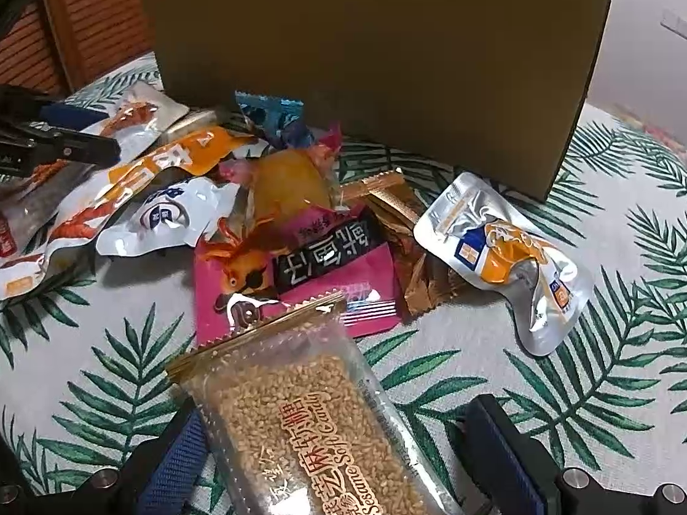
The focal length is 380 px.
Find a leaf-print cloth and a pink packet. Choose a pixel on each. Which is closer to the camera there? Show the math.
Leaf-print cloth: at (647, 396), depth ≈ 11.5 cm
Pink packet: at (343, 252), depth ≈ 14.7 cm
Depths: 11.5 < 14.7
Answer: leaf-print cloth
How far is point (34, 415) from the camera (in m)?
0.112
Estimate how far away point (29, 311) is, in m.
0.145
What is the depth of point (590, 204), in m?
0.186
